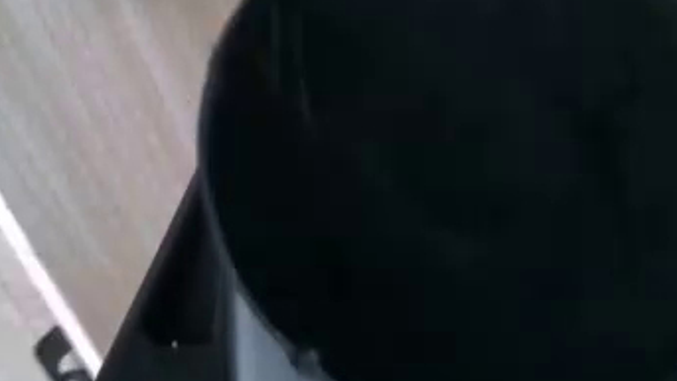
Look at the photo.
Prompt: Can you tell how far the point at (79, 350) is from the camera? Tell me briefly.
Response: About 38.5 cm.

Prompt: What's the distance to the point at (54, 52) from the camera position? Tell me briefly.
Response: 36.7 cm from the camera.

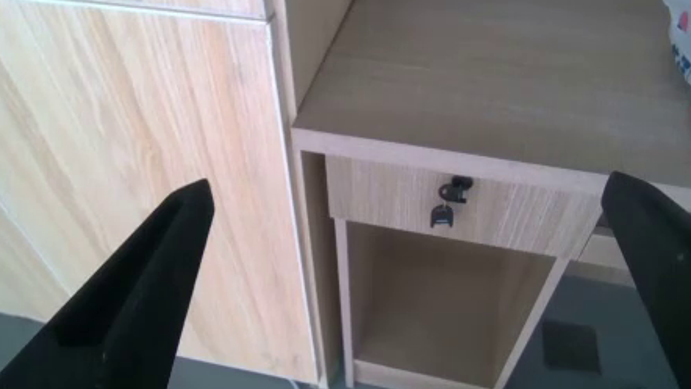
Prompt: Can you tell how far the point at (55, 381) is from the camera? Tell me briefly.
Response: About 7.5 cm.

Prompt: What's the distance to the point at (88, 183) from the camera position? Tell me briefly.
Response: 67.4 cm from the camera.

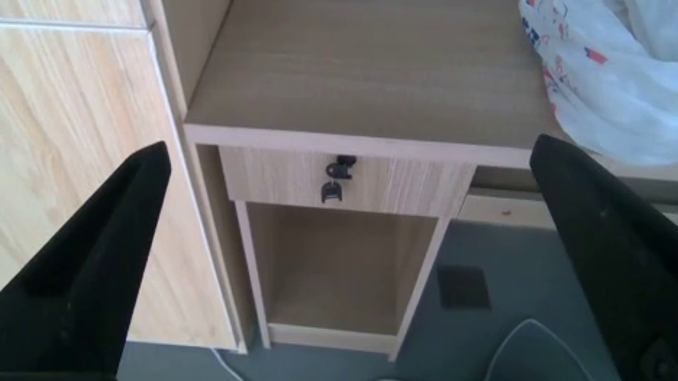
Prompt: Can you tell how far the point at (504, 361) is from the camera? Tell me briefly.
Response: About 110.4 cm.

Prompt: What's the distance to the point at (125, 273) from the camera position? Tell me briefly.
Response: 10.0 cm from the camera.

